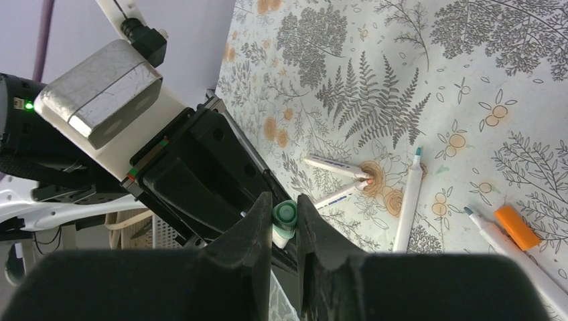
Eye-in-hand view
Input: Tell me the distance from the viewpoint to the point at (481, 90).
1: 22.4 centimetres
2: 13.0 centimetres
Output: 1
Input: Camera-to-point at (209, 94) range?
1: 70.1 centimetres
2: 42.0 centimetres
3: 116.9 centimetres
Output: 1
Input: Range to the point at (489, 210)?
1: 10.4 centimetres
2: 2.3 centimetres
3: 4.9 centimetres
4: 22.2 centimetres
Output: 4
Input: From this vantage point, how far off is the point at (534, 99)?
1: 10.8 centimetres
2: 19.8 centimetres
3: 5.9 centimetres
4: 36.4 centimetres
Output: 2
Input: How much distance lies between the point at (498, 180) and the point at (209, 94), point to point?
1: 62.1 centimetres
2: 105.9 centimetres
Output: 1
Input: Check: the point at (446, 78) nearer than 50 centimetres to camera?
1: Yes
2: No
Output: 1
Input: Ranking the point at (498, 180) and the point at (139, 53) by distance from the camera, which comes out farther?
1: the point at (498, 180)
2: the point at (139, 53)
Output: 1
